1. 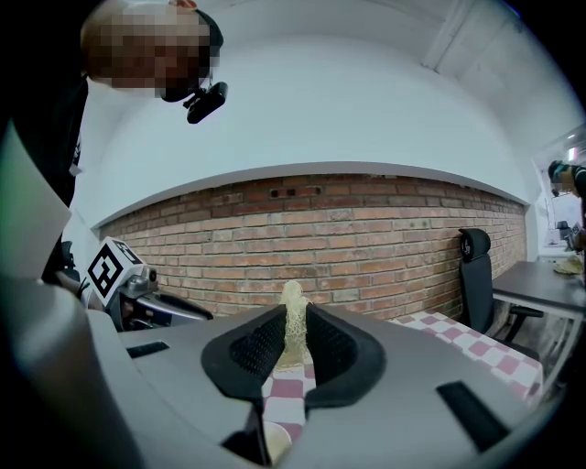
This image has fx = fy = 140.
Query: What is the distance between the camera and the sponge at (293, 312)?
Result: 108 mm.
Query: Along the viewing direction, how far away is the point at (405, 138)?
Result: 454 mm.
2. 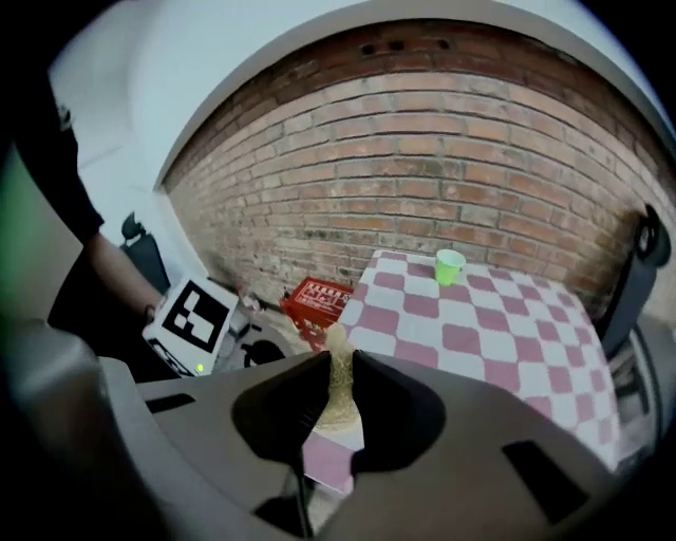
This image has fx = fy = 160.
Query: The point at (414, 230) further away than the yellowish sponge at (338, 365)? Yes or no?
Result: Yes.
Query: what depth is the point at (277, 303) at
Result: 1294 mm.
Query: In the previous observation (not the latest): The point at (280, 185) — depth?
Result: 620 mm.
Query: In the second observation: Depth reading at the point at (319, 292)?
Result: 752 mm.
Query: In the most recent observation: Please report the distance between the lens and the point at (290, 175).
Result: 544 mm.
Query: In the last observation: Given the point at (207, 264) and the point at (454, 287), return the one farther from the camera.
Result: The point at (207, 264).
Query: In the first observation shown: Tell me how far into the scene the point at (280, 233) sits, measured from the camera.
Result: 604 mm.
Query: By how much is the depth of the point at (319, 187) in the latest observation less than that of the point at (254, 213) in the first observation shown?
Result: 91 mm.
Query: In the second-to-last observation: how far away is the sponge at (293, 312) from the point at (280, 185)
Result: 598 mm.
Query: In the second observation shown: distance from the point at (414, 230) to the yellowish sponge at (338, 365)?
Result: 492 mm.
